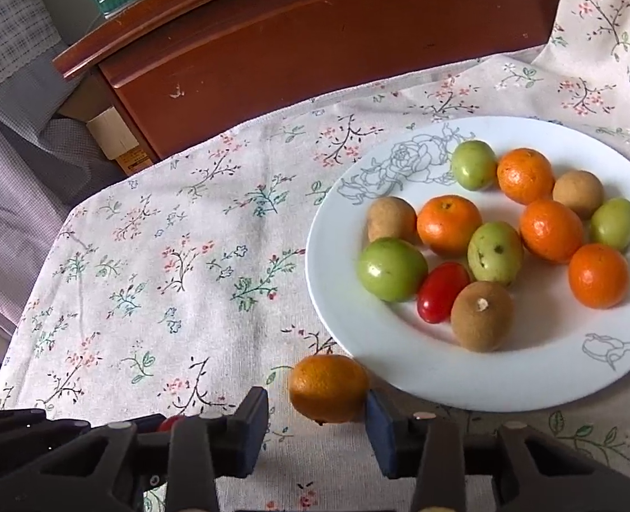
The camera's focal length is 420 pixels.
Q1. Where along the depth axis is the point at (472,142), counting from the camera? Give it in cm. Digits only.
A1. 22.4

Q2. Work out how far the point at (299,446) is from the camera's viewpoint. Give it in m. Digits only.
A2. 0.171

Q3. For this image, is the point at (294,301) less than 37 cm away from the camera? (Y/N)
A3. Y.

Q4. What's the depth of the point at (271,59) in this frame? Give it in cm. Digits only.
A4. 33.3

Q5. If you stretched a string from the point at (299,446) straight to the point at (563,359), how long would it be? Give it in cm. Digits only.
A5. 12.0

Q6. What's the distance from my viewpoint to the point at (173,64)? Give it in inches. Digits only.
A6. 13.1

